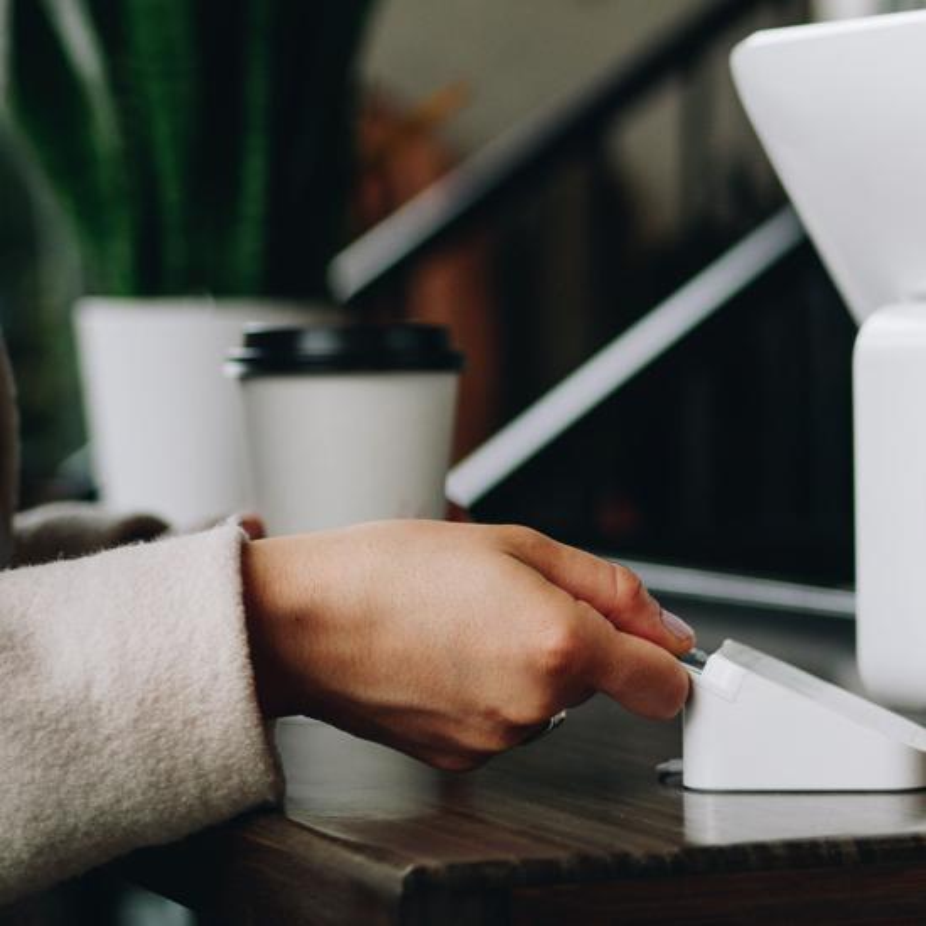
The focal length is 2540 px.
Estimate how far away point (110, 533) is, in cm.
103.6
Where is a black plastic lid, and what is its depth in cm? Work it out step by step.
Pixel: (344, 349)
Endpoints: (231, 351), (457, 351)
Size in the image = 457 - 231 = 226 px
Physical size ≈ 8.9 cm
Depth = focal length · physical size / size in the image = 2540 · 8.9 / 226 = 100.0 cm
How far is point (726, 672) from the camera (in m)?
0.78
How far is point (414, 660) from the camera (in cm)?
75.3
